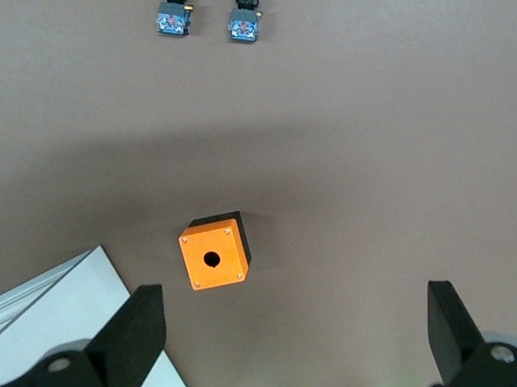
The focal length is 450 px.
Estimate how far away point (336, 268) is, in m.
0.662
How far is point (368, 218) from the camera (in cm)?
65.0
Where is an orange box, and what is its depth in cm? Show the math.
Location: (213, 243)
Edges: (207, 218), (223, 284)
Span in the image = √((223 − 207)² + (284 − 218)²) = 68 px
Real span ≈ 9.3 cm
Depth = focal length × real span ÷ span in the image = 450 × 9.3 ÷ 68 = 61.5 cm
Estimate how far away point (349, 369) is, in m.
0.689
